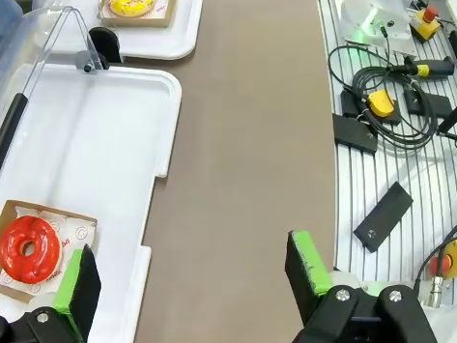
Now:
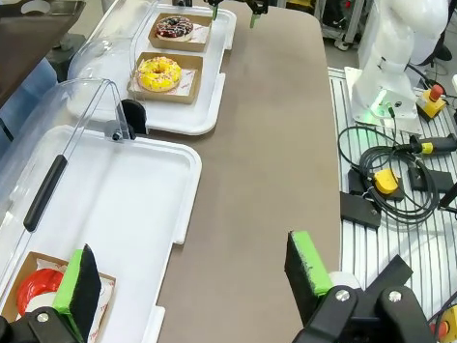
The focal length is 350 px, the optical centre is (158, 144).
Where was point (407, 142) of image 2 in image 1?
[401, 63]
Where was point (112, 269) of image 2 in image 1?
[93, 210]
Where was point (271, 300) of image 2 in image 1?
[263, 234]
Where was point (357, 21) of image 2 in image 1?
out of view
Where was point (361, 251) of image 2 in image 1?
[359, 177]
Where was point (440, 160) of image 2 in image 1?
[436, 84]
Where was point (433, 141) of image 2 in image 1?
[429, 63]
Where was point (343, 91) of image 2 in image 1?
[331, 9]
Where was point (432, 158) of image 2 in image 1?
[428, 81]
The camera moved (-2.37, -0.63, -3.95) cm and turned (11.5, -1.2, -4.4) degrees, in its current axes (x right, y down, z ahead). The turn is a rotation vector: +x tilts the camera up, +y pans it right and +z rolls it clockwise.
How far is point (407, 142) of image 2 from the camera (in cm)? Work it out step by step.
Same point in image 1: (401, 63)
Lens distortion: too large to triangulate
Depth: about 78.2 cm
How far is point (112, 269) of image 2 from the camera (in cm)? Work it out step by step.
Same point in image 1: (93, 210)
Lens distortion: too large to triangulate
Depth: about 49.5 cm
